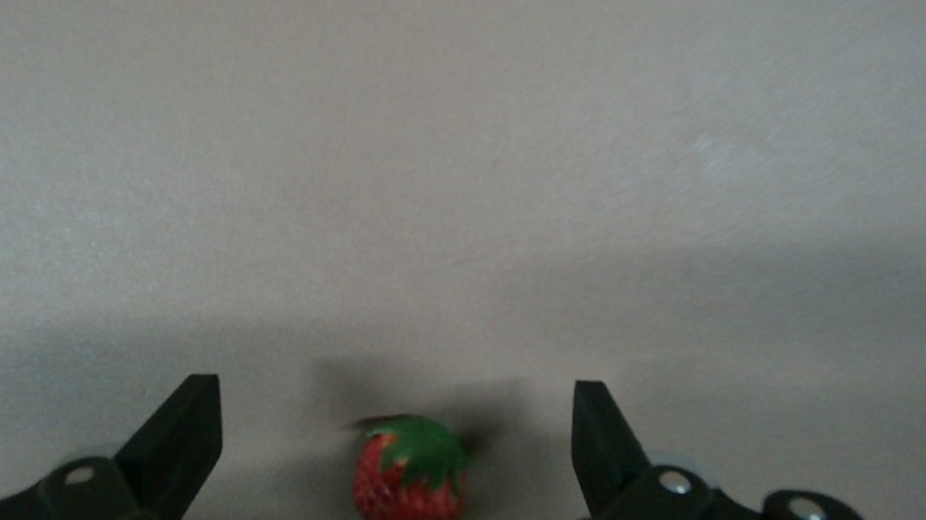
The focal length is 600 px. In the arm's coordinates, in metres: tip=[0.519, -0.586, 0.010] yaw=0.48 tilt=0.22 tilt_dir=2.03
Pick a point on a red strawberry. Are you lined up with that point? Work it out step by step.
Red strawberry: at (408, 489)
Going straight down, the gripper lands at: (400, 405)
Error right in the image ≈ 0.003 m
Error up in the image ≈ -0.017 m
Image right, in the arm's axes = (cos(yaw), sin(yaw)) = (cos(0.48), sin(0.48)) = (0.887, 0.462)
Image up, in the arm's axes = (-sin(yaw), cos(yaw)) = (-0.462, 0.887)
Move = error right · image right + error up · image up = 0.003 · (0.887, 0.462) + (-0.017) · (-0.462, 0.887) = (0.011, -0.014) m
Target = tip + move = (0.519, -0.586) + (0.011, -0.014) = (0.530, -0.600) m
Distance to move = √(0.011² + (-0.014)²) = 0.018 m
Lined up (within 0.02 m)? 0.018 < 0.02, so yes
